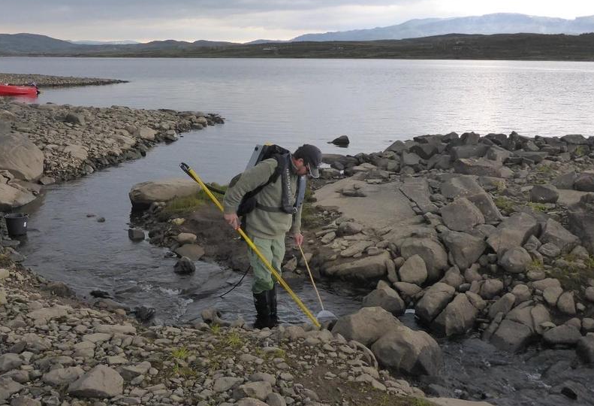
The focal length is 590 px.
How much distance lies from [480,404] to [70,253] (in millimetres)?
10729

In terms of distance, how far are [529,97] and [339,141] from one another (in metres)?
37.8

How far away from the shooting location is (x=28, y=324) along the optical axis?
8026 millimetres

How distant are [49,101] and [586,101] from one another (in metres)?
51.3

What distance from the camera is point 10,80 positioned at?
7746 centimetres

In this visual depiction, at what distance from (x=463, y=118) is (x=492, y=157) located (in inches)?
1006

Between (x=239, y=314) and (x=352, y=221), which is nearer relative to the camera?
(x=239, y=314)

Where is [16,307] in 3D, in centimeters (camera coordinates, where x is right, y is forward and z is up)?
(-416, 858, -155)

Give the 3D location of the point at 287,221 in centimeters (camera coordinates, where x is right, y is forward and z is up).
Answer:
(-16, 940, -30)

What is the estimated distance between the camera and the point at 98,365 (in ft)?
22.1

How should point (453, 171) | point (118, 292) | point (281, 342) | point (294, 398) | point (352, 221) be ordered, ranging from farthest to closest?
point (453, 171) > point (352, 221) > point (118, 292) > point (281, 342) > point (294, 398)

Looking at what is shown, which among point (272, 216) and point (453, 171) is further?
point (453, 171)

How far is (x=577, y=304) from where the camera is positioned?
37.3 ft

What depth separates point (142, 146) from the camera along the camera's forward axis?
3119 centimetres

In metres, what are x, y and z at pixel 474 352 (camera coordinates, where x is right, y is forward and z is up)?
(3.09, 10.32, -2.60)

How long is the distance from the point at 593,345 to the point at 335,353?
16.1ft

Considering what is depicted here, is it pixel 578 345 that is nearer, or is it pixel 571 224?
pixel 578 345

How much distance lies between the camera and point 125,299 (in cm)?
1199

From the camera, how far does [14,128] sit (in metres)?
26.8

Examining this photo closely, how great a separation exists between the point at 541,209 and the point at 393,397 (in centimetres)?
931

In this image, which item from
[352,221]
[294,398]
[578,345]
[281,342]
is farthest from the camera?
[352,221]

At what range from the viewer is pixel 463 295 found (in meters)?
11.5

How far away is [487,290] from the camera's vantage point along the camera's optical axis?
11.8 metres
